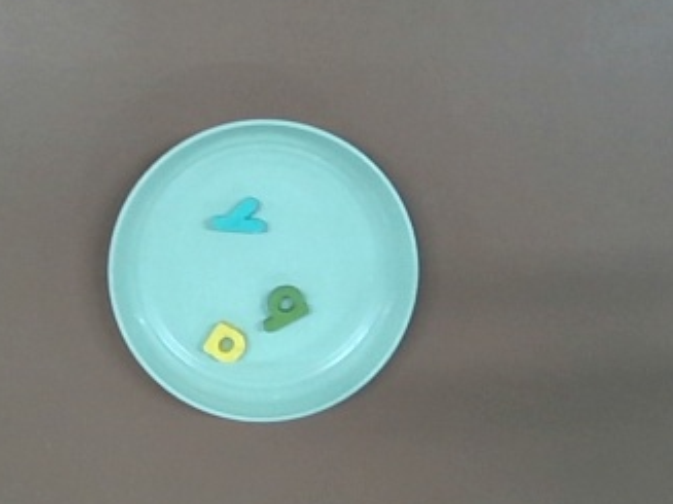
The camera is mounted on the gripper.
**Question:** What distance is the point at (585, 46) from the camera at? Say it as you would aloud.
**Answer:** fifty-three centimetres

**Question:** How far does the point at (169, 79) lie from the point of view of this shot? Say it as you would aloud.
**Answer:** fifty centimetres

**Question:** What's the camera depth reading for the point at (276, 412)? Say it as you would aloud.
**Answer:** fifty-three centimetres

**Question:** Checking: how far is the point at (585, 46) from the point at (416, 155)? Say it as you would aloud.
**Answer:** thirteen centimetres

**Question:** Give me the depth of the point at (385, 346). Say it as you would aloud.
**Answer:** fifty-three centimetres

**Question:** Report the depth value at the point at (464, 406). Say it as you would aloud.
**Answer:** fifty-seven centimetres

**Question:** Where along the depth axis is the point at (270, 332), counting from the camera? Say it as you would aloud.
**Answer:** fifty-three centimetres

